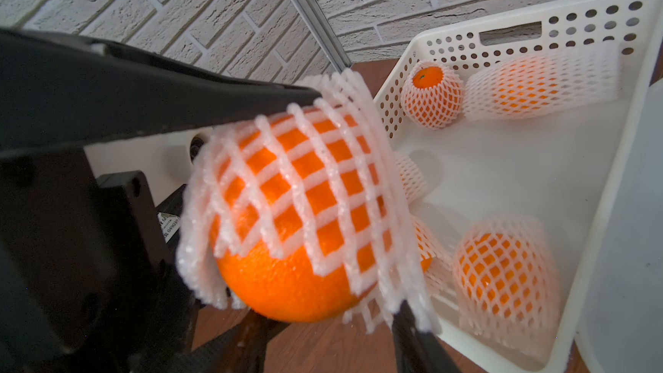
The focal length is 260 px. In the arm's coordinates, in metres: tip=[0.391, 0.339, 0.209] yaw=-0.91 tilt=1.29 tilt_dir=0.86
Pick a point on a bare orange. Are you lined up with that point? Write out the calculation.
Bare orange: at (283, 290)
Where the gripper would land if lowered straight down: (333, 316)
Gap right in the image ≈ 0.007 m, after correcting for the viewing angle (in raw pixels, the point is left of the landing spot)
Gap up in the image ≈ -0.004 m
Image right, in the arm's axes = (cos(yaw), sin(yaw)) = (cos(-0.91), sin(-0.91)) = (0.614, -0.790)
Image up, in the arm's axes = (-sin(yaw), cos(yaw)) = (0.790, 0.614)
Move = gap right × image right + gap up × image up = 0.007 × (0.614, -0.790) + (-0.004) × (0.790, 0.614) = (0.001, -0.008) m
Goal = tip + move = (0.391, 0.339) + (0.001, -0.008) = (0.392, 0.331) m
Distance to move = √(0.001² + (-0.008)²) = 0.008 m
Lined up (within 0.02 m)? 0.008 < 0.02, so yes
